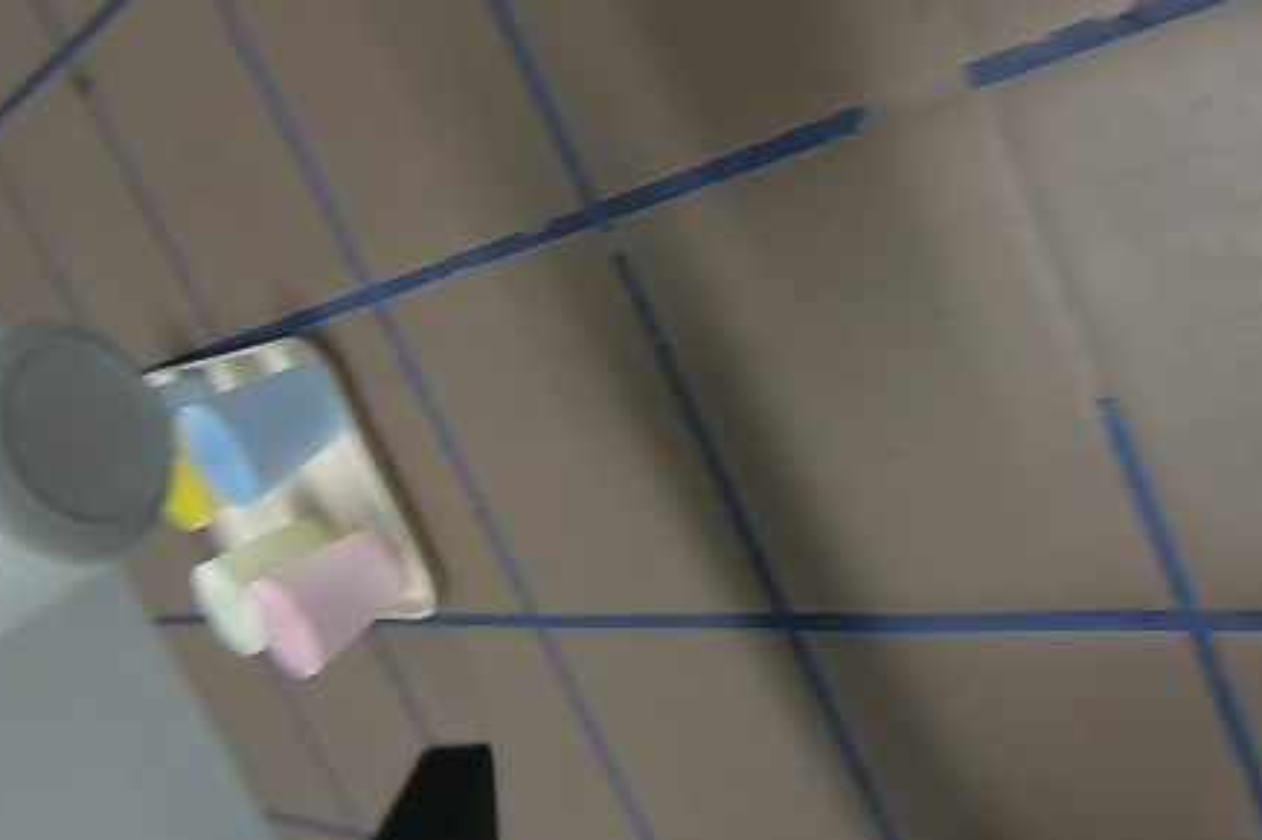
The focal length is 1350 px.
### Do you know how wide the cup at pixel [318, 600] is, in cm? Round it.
I'd put it at 6 cm.

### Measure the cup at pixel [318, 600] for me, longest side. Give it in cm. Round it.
I make the cup at pixel [318, 600] about 10 cm.

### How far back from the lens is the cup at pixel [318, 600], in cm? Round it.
91 cm.

